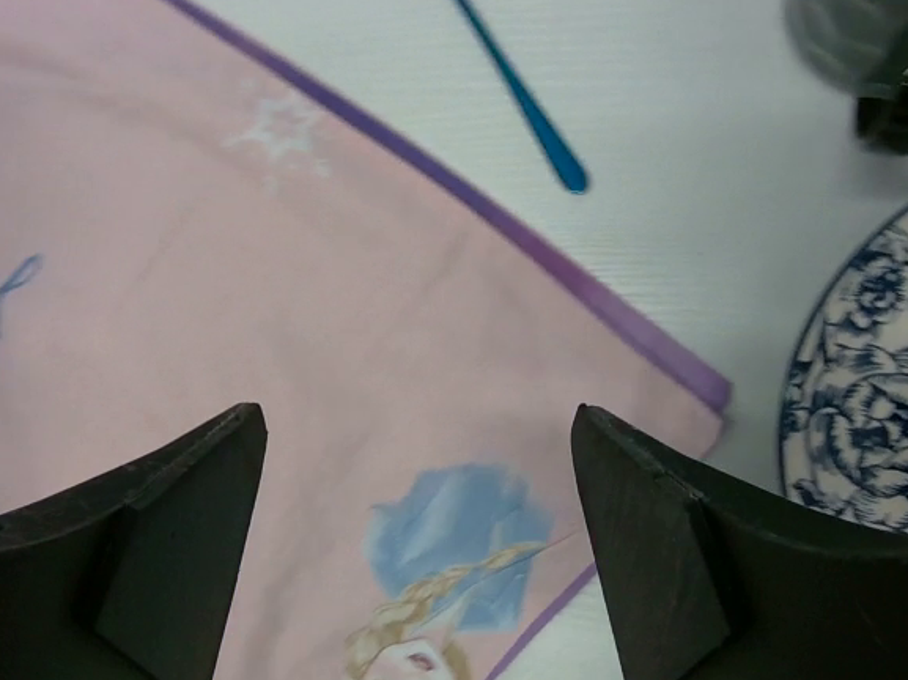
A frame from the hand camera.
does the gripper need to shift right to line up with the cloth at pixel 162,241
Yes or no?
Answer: No.
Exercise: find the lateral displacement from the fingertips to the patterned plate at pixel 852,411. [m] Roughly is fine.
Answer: Something like 0.16 metres right.
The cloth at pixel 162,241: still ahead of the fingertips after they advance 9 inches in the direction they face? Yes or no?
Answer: No.
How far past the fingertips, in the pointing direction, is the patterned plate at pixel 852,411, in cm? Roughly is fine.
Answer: Something like 4 centimetres.
